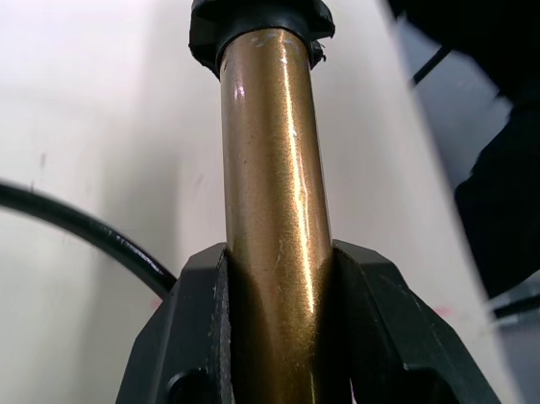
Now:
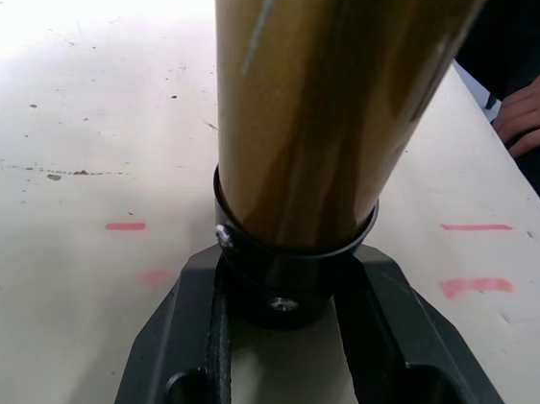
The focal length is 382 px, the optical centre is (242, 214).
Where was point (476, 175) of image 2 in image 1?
[428, 283]
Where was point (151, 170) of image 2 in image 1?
hidden
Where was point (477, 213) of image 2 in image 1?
hidden
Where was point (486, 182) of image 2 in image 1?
[435, 291]
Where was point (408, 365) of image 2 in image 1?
on the gripper
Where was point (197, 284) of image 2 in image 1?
on the gripper
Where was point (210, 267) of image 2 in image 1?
on the gripper
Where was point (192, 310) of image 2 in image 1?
on the gripper
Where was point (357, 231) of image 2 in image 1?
on the gripper
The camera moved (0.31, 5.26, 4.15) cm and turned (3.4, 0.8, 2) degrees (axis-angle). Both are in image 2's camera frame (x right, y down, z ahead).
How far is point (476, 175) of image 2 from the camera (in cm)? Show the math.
In image 1: (428, 283)
Lens distortion: small
Corrected for the turn = (428, 283) rotated by (-3.4, -0.8, -2) degrees = (426, 300)
Disparity in y = 300 − 175 = 125 px
Pixels from centre = 300 − 214 = 86 px
Depth = (focal length × move down − pixels from centre × move ahead) ÷ disparity = (382 × 5.26 − 86 × 4.15) ÷ 125 = (2009.32 − 356.9) ÷ 125 = 1652.42 ÷ 125 = 13.2 cm
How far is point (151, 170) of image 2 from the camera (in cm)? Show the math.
In image 1: hidden, so can't triangulate
Estimated depth ≈ 11.9 cm
